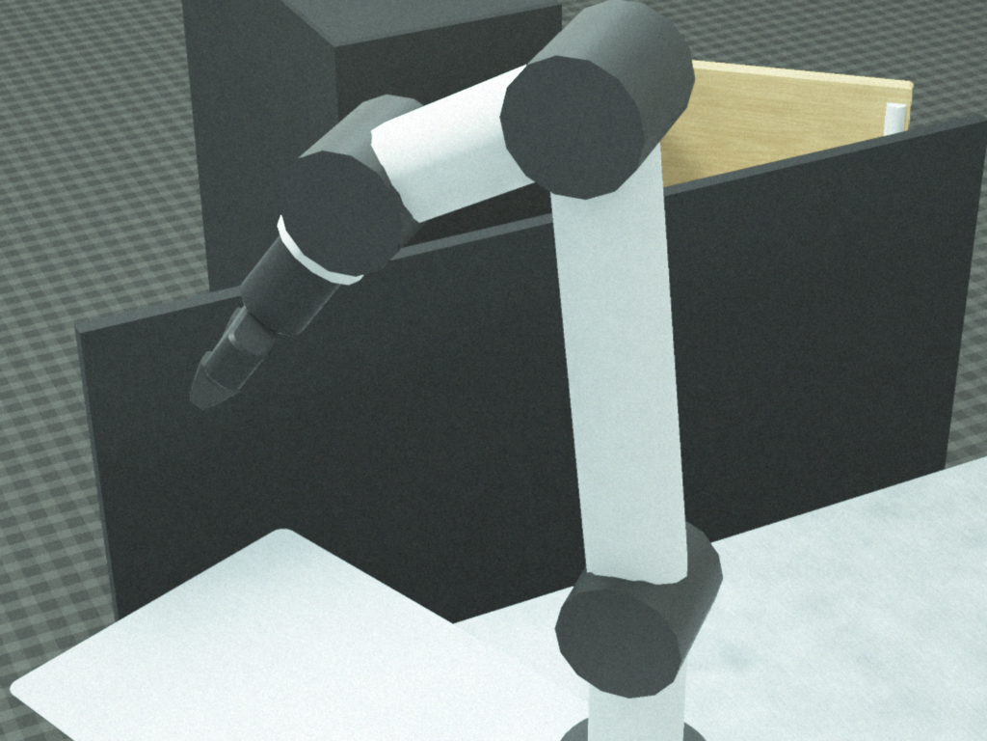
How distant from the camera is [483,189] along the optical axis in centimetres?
140.0

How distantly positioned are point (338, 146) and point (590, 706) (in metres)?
0.497

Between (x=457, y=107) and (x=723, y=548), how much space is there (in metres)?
0.702

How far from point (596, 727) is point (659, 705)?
0.205ft

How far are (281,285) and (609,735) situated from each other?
0.442 metres

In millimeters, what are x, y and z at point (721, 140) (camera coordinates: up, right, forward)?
(349, 346, 2988)

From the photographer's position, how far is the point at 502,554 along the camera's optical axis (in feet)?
7.548

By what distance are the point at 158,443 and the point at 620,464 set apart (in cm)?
72.4

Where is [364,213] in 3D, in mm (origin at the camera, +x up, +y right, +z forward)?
(115, -94, 1444)

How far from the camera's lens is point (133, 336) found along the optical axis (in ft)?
6.375

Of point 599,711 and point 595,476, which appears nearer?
point 595,476

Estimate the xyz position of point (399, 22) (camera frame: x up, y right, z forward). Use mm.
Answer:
(442, -120, 2506)

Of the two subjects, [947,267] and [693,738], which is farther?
[947,267]

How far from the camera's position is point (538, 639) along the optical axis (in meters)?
1.816

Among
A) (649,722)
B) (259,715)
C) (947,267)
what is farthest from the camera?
(947,267)

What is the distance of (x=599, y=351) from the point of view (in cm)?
139.4

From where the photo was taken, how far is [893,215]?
2330 millimetres

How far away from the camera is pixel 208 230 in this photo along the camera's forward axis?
318.6 cm

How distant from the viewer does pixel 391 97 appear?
1512 mm

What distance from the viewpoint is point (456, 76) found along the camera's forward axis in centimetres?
254.7

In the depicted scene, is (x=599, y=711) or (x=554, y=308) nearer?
(x=599, y=711)

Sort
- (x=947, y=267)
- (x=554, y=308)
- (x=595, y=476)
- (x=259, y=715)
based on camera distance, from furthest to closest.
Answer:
(x=947, y=267) → (x=554, y=308) → (x=259, y=715) → (x=595, y=476)

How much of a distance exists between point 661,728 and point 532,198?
4.081 ft
